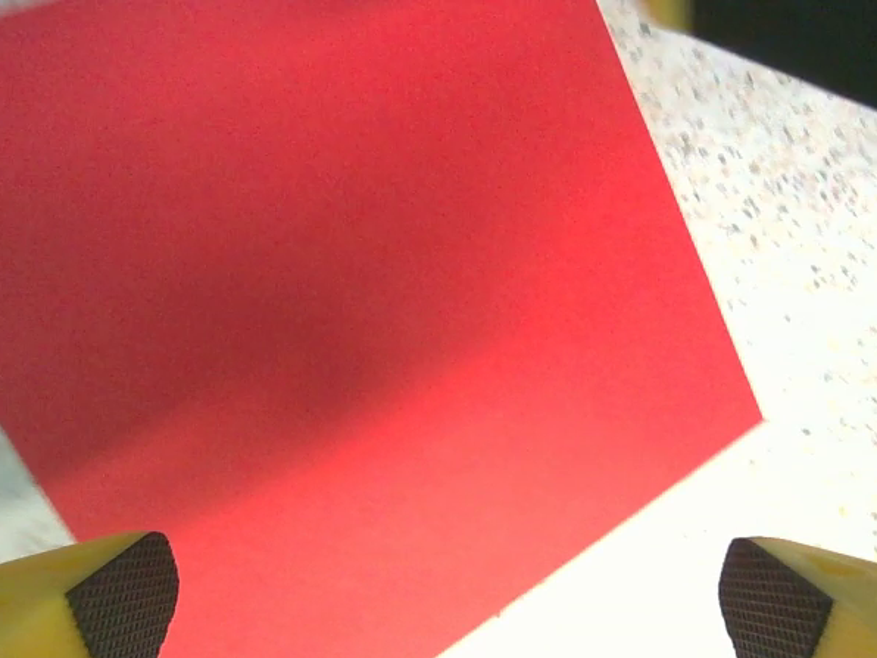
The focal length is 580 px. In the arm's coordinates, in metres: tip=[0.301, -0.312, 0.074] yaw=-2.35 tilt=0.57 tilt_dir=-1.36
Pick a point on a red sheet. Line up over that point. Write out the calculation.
Red sheet: pixel (342, 305)
Spot straight below the gripper: (370, 480)
Gap right in the picture: about -0.007 m
Gap up in the picture: about 0.046 m
Picture right, in the arm's axes = (cos(yaw), sin(yaw)) = (cos(-2.35), sin(-2.35)) = (-0.703, -0.711)
Picture up, in the arm's axes = (-sin(yaw), cos(yaw)) = (0.711, -0.703)
Move = gap right * picture right + gap up * picture up = -0.007 * (-0.703, -0.711) + 0.046 * (0.711, -0.703) = (0.038, -0.027) m
Goal = tip + move = (0.301, -0.312) + (0.038, -0.027) = (0.339, -0.339) m
Length of the move = sqrt(0.038^2 + (-0.027)^2) = 0.047 m
Already lined up (within 0.02 m)? 0.047 >= 0.02, so no
